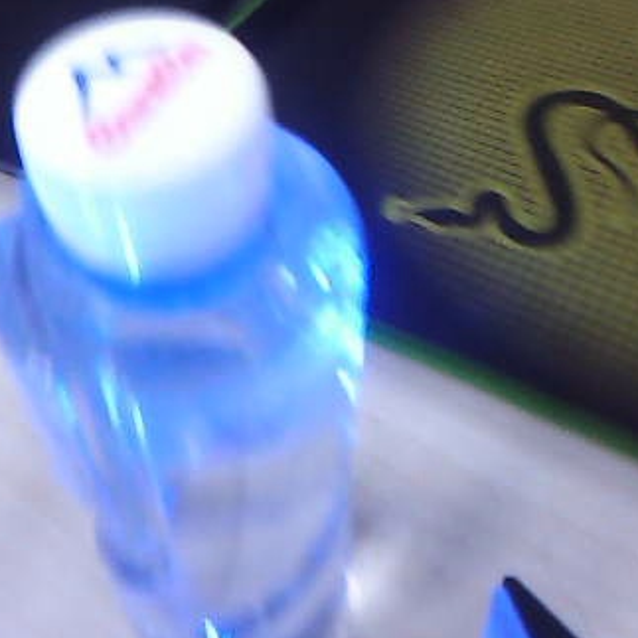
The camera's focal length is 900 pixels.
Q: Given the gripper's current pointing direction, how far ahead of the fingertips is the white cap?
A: 3.4cm.
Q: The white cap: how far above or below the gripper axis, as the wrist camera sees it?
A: Up by 3.7cm.
